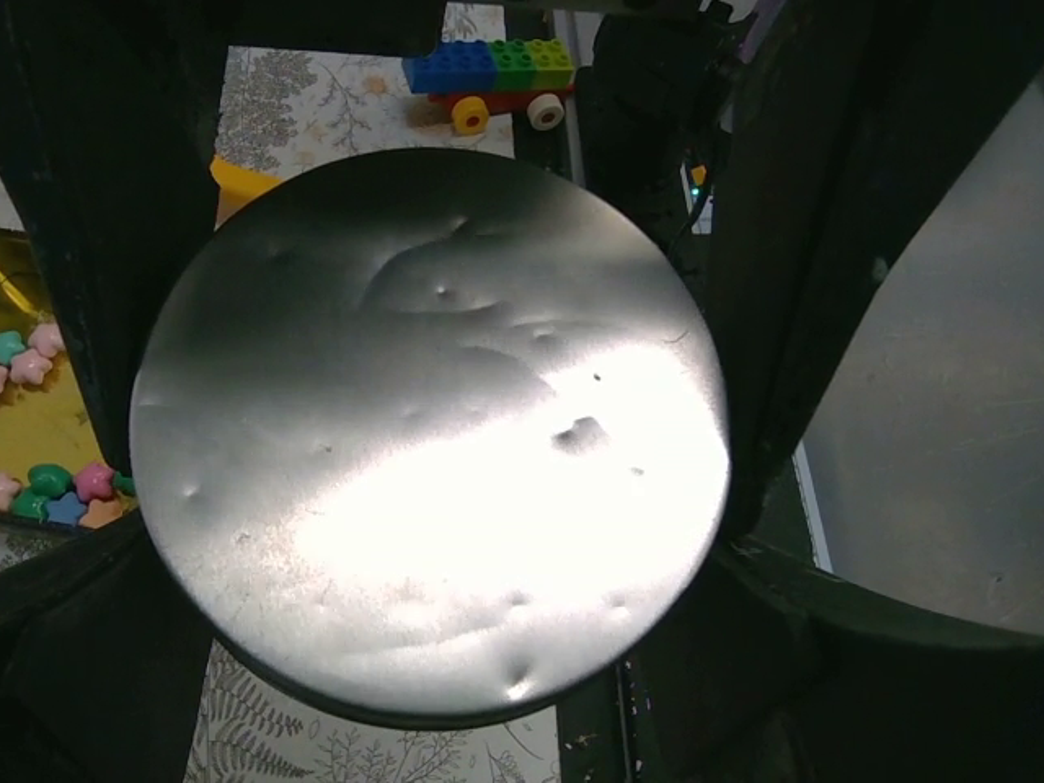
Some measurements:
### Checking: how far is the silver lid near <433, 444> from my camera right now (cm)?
9.2 cm

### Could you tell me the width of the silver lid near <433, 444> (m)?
0.080 m

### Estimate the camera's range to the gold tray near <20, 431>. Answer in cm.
42.6 cm

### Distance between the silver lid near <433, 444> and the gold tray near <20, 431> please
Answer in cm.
42.1 cm

